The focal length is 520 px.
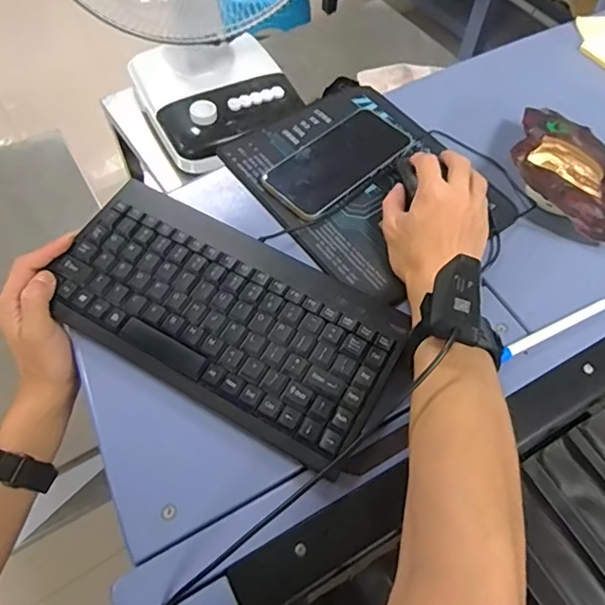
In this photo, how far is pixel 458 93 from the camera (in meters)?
0.61

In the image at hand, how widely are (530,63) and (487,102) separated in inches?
3.26

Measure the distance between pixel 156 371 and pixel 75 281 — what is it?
4.18 inches

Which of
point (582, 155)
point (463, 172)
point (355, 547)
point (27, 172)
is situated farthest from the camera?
point (27, 172)

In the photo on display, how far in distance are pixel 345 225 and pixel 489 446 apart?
0.884 feet

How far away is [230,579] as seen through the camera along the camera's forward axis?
34.5 cm

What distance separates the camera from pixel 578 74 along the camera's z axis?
24.79 inches

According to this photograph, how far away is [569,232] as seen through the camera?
1.677 ft

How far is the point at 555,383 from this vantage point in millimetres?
431

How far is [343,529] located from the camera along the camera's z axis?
1.192 ft

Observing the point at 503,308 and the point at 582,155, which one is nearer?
the point at 503,308

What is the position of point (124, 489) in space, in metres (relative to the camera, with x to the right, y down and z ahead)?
(-0.127, 0.134, 0.370)

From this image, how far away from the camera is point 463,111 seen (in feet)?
2.00

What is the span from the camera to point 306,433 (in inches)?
14.75

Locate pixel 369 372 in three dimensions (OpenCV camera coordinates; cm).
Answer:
(5.1, 5.4, 39.9)

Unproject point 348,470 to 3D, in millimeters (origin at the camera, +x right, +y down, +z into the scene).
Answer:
(34, 124, 381)

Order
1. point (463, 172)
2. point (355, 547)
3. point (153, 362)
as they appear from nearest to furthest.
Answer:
point (355, 547)
point (153, 362)
point (463, 172)

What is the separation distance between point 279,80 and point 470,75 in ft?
1.35

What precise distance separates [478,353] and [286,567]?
0.20 meters

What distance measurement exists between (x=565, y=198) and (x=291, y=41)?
32.17 inches

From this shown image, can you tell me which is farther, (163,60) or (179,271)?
(163,60)

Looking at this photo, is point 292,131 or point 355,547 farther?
point 292,131

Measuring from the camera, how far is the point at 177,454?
1.254 feet
